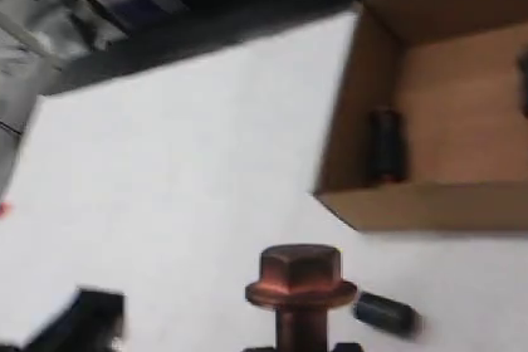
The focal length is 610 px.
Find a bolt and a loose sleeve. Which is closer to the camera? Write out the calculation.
Bolt: at (299, 296), depth ≈ 10.0 cm
Loose sleeve: at (384, 313), depth ≈ 34.6 cm
Compare the depths: 10.0 < 34.6
Closer to the camera: bolt
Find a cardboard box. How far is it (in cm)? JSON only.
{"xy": [456, 205], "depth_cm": 32.9}
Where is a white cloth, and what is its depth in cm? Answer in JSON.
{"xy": [206, 181], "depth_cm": 52.1}
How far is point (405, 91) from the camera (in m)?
0.433
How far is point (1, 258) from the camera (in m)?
0.667
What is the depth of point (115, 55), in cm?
75.0
